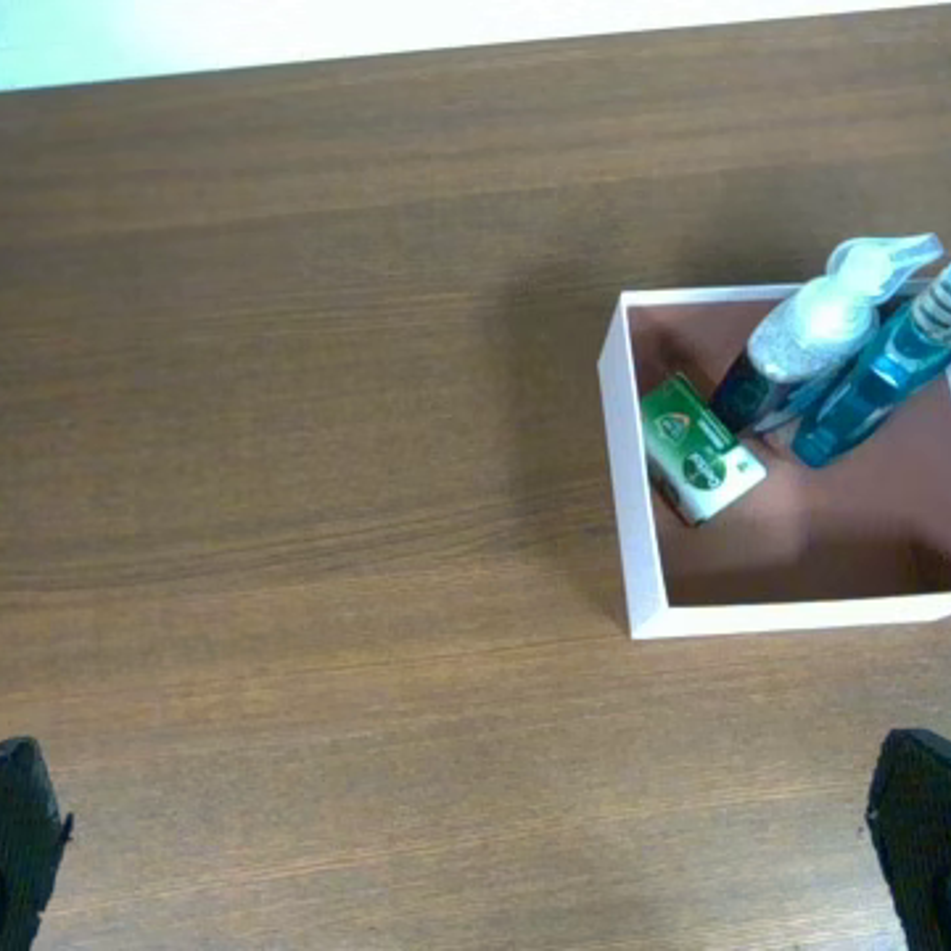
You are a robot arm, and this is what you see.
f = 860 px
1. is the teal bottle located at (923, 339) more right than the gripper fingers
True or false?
true
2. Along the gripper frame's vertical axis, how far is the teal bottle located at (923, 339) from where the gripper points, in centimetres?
Move the gripper 5.7 centimetres down.
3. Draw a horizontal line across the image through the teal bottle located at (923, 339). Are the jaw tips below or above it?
The jaw tips appear below the teal bottle located at (923, 339) in the image.
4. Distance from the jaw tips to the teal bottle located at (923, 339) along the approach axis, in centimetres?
35.3 centimetres along the approach axis.
